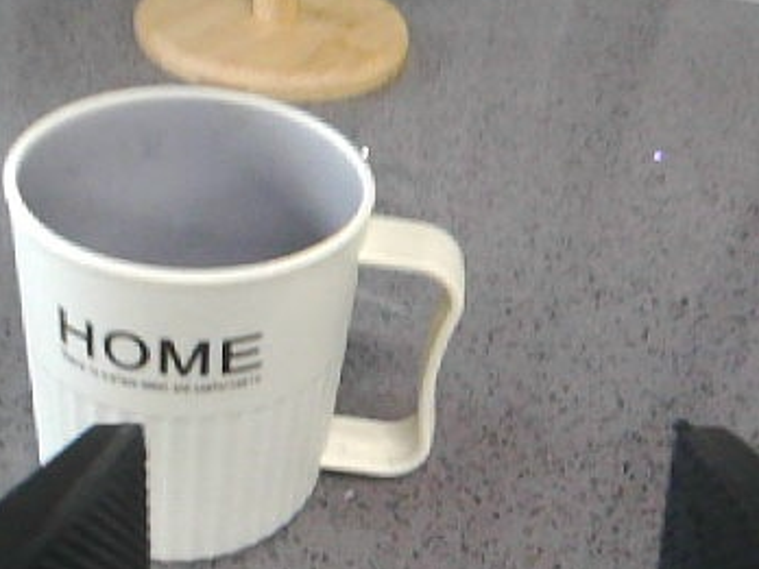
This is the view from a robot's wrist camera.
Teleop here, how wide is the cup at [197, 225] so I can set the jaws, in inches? 4.0
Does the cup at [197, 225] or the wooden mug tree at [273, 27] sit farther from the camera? wooden mug tree
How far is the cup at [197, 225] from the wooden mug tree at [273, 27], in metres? 0.233
